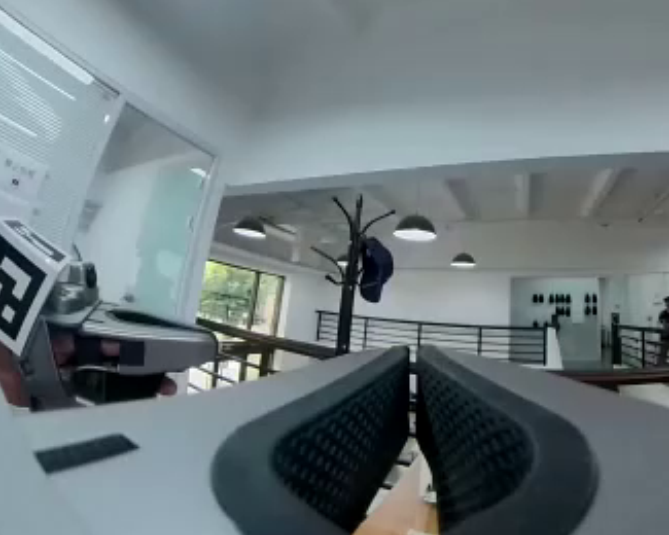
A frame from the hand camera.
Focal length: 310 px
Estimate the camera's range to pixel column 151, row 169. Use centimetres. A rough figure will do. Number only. 253
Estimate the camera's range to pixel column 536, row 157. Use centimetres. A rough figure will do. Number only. 137
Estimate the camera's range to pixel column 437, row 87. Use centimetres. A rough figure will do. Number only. 179
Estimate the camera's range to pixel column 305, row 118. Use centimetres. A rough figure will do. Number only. 243
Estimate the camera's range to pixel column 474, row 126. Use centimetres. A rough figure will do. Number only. 160
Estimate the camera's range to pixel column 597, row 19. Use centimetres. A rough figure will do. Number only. 114
